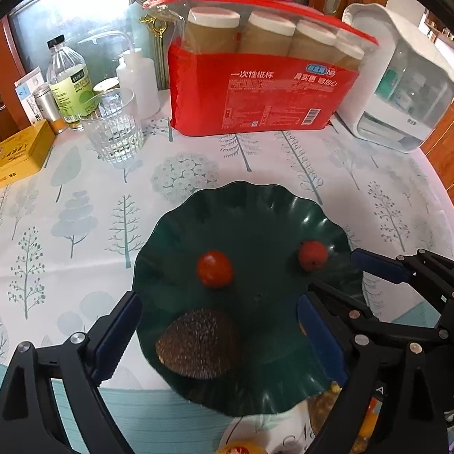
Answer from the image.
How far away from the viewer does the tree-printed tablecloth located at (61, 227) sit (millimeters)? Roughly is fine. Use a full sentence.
The z-distance from the camera to the tree-printed tablecloth located at (61, 227) is 229mm.

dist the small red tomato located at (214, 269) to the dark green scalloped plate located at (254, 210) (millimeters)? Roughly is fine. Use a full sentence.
The 3D distance between the small red tomato located at (214, 269) and the dark green scalloped plate located at (254, 210) comes to 87mm.

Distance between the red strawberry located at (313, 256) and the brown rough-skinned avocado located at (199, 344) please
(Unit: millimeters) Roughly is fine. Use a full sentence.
The red strawberry located at (313, 256) and the brown rough-skinned avocado located at (199, 344) are 137mm apart.

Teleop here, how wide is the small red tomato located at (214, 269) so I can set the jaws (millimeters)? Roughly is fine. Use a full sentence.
The true width of the small red tomato located at (214, 269) is 31mm.

